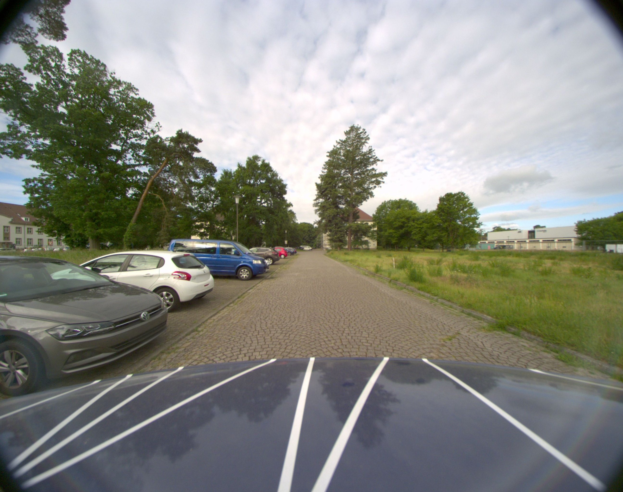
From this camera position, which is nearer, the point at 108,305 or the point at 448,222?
the point at 108,305

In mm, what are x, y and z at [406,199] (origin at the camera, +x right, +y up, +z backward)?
(31393, 16531, -73268)

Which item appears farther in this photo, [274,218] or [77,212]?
[274,218]

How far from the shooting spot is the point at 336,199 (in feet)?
165

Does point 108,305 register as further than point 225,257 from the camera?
No

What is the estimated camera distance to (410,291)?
27.6 feet

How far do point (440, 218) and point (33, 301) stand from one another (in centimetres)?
4525

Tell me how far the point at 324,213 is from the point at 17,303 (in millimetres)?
49639

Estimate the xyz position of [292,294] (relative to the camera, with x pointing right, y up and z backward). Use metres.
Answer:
(-0.72, -1.63, -7.67)

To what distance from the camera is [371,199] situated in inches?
2142

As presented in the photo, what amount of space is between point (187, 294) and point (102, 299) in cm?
195

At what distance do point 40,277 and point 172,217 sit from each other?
3659 cm

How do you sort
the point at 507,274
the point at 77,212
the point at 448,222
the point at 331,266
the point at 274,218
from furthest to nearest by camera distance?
the point at 274,218
the point at 448,222
the point at 77,212
the point at 331,266
the point at 507,274

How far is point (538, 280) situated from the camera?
9853 millimetres

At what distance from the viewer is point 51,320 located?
8.39ft

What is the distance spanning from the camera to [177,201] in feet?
113

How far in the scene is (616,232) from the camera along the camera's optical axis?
3032 inches

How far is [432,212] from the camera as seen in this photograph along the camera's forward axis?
5051 cm

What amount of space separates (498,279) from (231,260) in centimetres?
1269

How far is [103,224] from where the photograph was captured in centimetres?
3530

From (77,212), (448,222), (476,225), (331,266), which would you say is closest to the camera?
(331,266)

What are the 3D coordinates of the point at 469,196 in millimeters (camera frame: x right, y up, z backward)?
(28180, 9304, -39388)

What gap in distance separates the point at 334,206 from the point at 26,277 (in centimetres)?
5064
